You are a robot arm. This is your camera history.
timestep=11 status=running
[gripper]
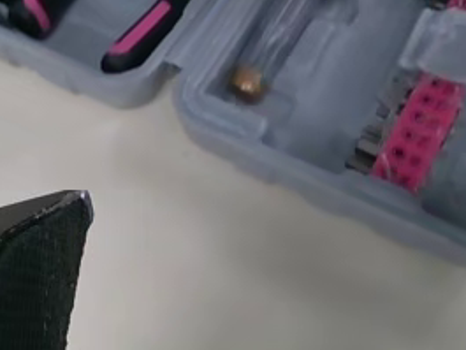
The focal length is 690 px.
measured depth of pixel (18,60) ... 9.7 inches
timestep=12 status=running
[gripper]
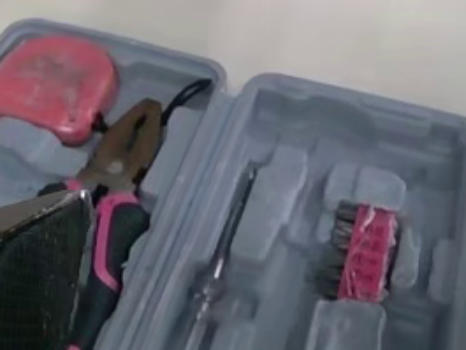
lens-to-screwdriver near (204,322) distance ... 10.7 inches
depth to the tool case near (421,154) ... 12.8 inches
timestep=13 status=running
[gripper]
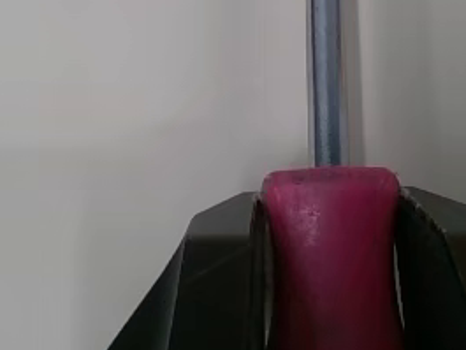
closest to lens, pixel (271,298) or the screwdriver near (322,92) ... Pixel (271,298)
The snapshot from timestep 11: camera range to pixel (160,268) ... 8.4 inches
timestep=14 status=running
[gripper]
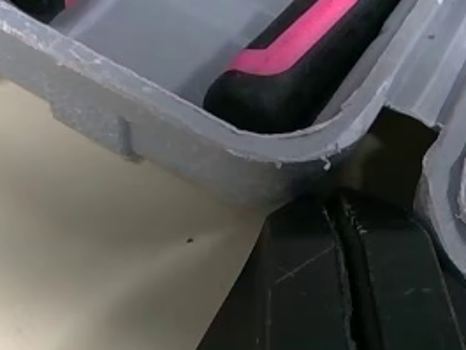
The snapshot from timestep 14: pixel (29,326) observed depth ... 3.7 inches
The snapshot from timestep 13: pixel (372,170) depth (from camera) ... 3.6 inches
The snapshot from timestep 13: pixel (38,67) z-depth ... 4.4 inches
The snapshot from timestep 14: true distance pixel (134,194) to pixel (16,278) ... 0.8 inches
